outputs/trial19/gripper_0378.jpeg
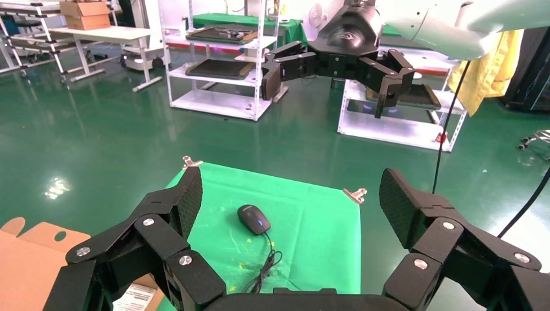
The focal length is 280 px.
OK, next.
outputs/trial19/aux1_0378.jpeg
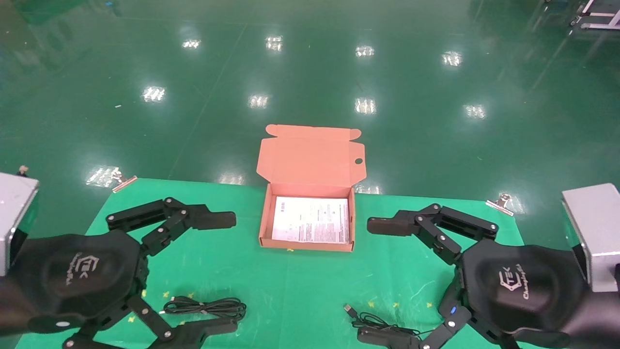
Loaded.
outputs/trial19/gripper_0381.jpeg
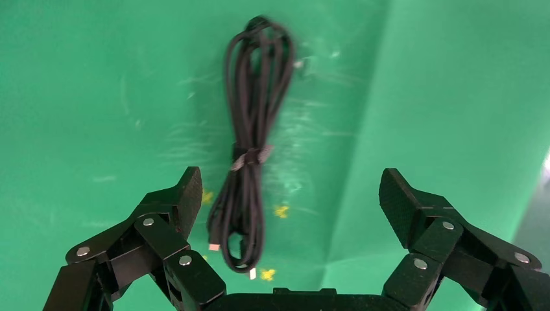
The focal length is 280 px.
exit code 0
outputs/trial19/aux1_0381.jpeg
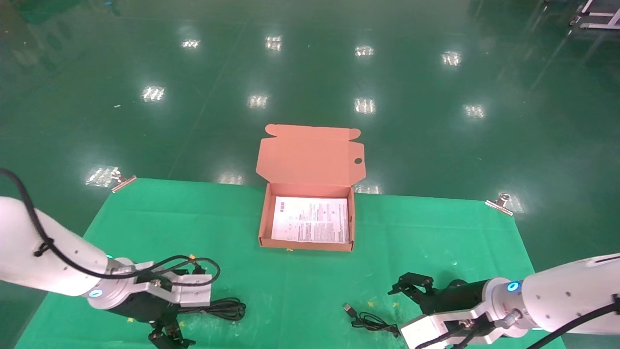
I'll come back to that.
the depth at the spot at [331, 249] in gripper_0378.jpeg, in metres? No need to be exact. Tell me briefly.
It's about 0.71 m away.
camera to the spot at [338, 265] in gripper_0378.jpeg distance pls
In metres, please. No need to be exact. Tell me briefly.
I'd say 0.67 m.
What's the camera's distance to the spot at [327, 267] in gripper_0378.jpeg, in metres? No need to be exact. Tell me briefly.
Roughly 0.66 m from the viewpoint.
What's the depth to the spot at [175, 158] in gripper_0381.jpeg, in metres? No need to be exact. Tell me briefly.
Depth: 0.22 m.
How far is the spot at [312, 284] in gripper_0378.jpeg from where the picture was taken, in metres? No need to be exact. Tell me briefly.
0.63 m, roughly.
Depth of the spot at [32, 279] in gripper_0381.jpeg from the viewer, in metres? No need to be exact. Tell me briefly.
Maybe 0.25 m.
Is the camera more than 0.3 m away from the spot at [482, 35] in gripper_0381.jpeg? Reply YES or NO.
NO.
